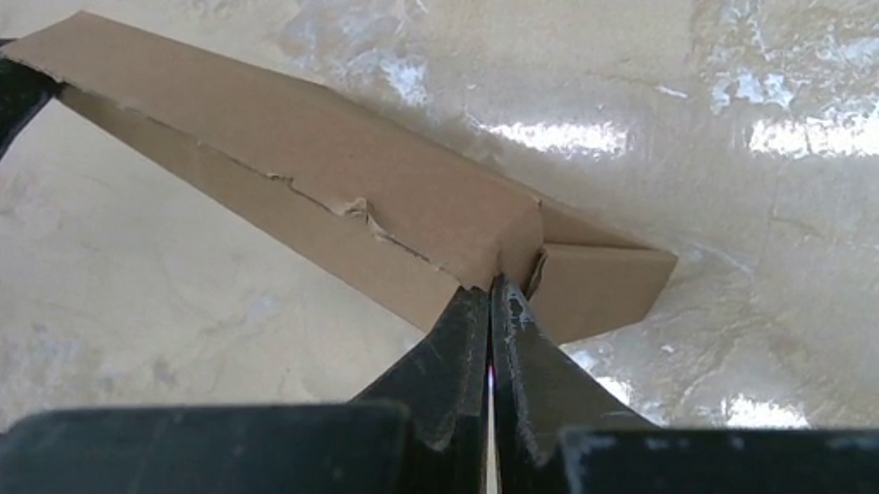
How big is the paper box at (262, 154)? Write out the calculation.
True span ~ 22.2 cm
Edge pixels: (21, 38), (619, 326)
Span in pixels = sqrt((619 - 21)**2 + (326 - 38)**2) = 664 px
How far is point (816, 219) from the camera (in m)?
0.243
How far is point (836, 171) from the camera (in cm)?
24.1
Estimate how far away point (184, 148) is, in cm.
20.6
